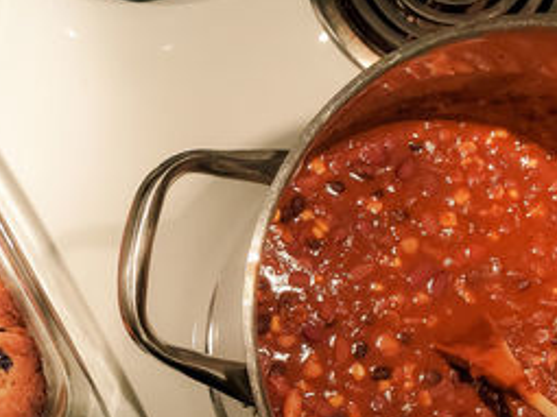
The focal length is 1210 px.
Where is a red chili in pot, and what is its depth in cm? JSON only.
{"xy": [407, 295], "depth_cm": 60.6}
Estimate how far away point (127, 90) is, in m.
0.671
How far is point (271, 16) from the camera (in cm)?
67.2
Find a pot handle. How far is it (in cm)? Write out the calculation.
Pixel: (143, 258)
Edges: (171, 365), (193, 151)
Size in pixels = sqrt((193 - 171)^2 + (365 - 151)^2) = 215 px
Physical size: about 9.8 cm
Depth = focal length * physical size / size in pixels = 1210 * 9.8 / 215 = 55.2 cm
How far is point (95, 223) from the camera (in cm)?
66.8
